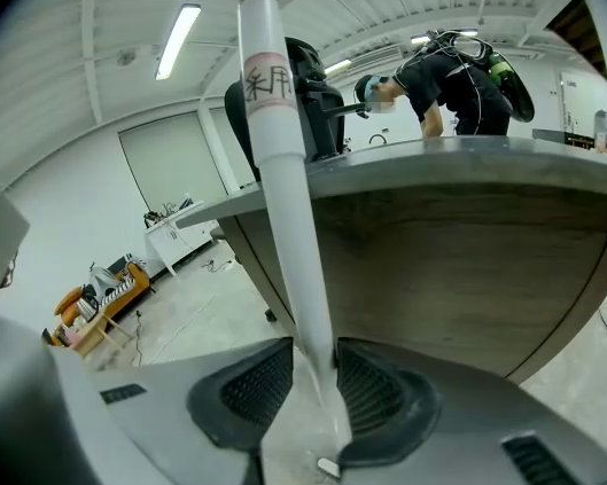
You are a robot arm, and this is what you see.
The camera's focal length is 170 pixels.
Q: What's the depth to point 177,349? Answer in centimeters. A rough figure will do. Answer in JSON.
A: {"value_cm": 101}
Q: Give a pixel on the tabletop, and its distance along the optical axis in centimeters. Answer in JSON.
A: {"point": [467, 170], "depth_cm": 4}
